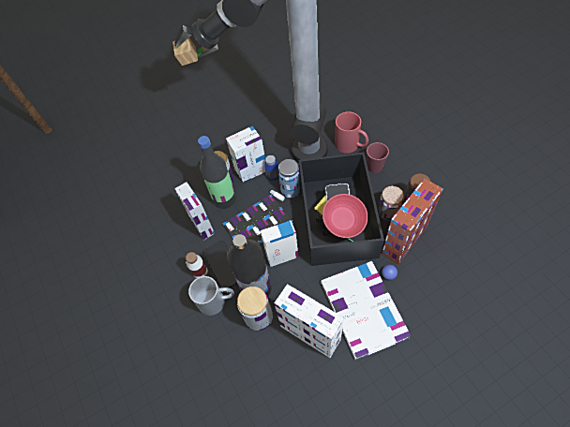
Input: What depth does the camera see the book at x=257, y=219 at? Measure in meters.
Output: Relative to the camera, the book at x=257, y=219 sits at a depth of 1.40 m.
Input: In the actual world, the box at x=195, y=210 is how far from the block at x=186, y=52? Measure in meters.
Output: Measured point to point, the box at x=195, y=210 and the block at x=186, y=52 are 0.44 m apart.
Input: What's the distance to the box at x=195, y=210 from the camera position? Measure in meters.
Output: The picture puts the box at x=195, y=210 at a depth of 1.25 m.
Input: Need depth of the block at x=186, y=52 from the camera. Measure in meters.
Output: In this image, the depth of the block at x=186, y=52 is roughly 1.24 m.
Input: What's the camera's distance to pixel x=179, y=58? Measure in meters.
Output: The picture puts pixel x=179, y=58 at a depth of 1.26 m.
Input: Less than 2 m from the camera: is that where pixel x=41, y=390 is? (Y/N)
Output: Y
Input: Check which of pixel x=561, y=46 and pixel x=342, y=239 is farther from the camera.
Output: Seen from the camera, of pixel x=561, y=46 and pixel x=342, y=239 the further one is pixel x=561, y=46.
